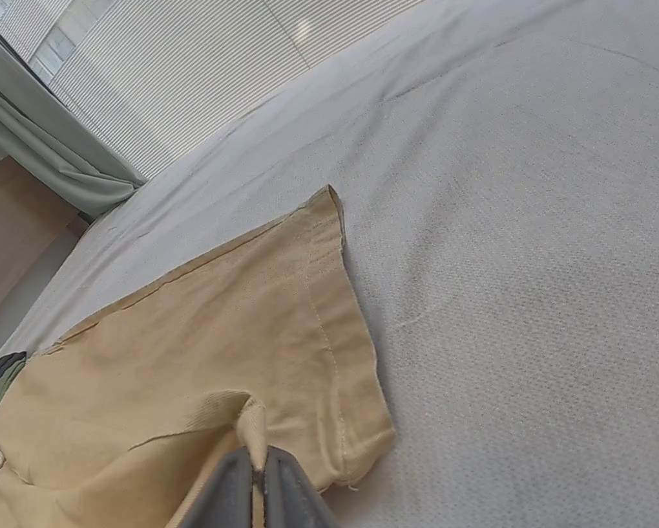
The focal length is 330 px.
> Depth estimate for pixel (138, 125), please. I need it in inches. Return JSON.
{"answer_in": 43.8}
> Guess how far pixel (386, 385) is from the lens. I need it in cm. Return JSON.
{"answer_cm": 13.9}
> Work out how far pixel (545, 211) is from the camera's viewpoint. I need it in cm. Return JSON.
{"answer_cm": 16.0}
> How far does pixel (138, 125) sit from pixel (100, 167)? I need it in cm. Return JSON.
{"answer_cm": 22.8}
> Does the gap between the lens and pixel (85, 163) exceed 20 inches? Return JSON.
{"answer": true}
